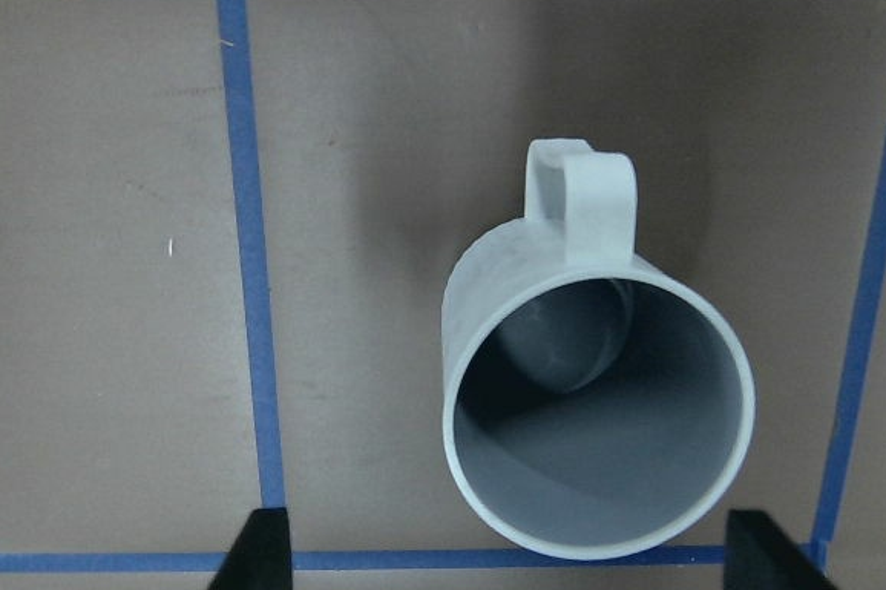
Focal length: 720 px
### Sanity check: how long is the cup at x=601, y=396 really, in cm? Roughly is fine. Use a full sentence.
The longest side of the cup at x=601, y=396 is approximately 12 cm.

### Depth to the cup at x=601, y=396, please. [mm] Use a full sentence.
Along the camera's viewing axis, the cup at x=601, y=396 is 272 mm out.

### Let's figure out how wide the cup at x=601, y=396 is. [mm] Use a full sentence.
The real-world width of the cup at x=601, y=396 is close to 72 mm.

